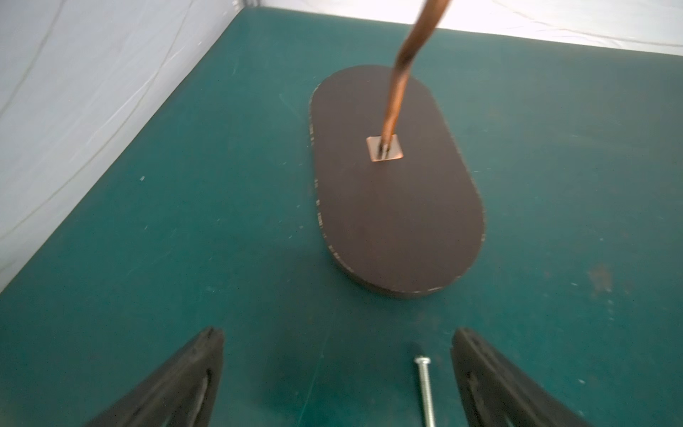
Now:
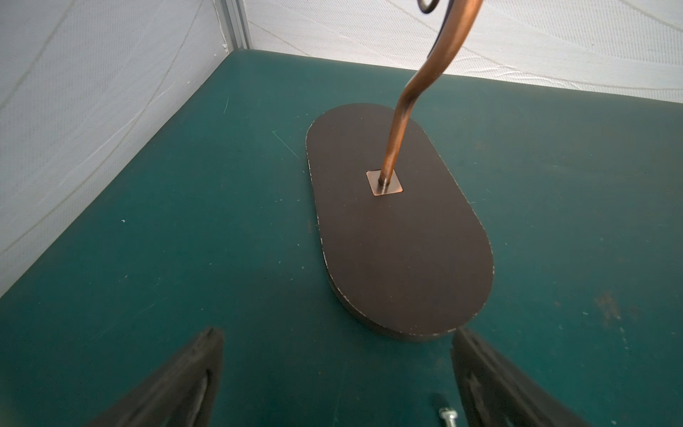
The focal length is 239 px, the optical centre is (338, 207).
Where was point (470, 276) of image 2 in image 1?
[458, 242]
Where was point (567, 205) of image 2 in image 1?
[579, 177]
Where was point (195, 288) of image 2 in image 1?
[205, 240]
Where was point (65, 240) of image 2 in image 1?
[95, 193]
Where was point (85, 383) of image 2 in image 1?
[117, 311]
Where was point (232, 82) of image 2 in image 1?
[242, 42]
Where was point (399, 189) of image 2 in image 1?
[399, 155]
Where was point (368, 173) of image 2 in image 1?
[369, 139]
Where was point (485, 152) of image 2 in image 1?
[497, 119]
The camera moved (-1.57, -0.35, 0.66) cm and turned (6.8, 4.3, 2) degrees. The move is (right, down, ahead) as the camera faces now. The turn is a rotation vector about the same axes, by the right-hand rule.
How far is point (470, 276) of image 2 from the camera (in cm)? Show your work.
In image 1: (458, 242)
Lens distortion: small
Corrected for the turn = (458, 242) rotated by (-6.8, -4.3, -2) degrees = (440, 266)
Disparity in x = 440 − 470 = -30 px
Pixels from centre = 440 − 338 = 102 px
Depth = (focal length × move right − pixels from centre × move ahead) / disparity = (239 × (-1.57) − 102 × 0.66) / (-30) = (-375.23 − 67.32) / (-30) = -442.55 / (-30) = 14.8 cm
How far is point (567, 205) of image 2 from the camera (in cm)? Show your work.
In image 1: (579, 177)
Lens distortion: small
Corrected for the turn = (579, 177) rotated by (-6.8, -4.3, -2) degrees = (543, 199)
Disparity in x = 543 − 567 = -24 px
Pixels from centre = 543 − 338 = 205 px
Depth = (focal length × move right − pixels from centre × move ahead) / disparity = (239 × (-1.57) − 205 × 0.66) / (-24) = (-375.23 − 135.3) / (-24) = -510.53 / (-24) = 21.3 cm
